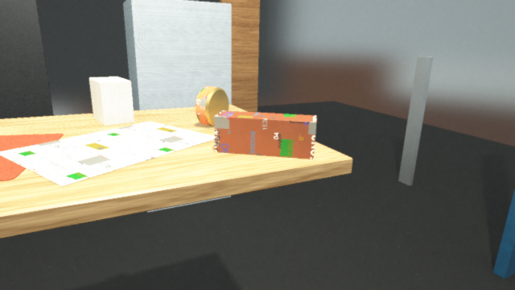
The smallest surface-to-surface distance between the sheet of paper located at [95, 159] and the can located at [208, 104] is 0.04 m.
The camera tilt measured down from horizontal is 17°.
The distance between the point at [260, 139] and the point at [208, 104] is 0.20 m.
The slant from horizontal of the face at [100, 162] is 0°.
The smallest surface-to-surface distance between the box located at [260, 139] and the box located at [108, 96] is 0.26 m.
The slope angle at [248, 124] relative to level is 90°.
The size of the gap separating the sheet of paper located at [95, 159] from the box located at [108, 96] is 0.02 m.
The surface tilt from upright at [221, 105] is 0°.
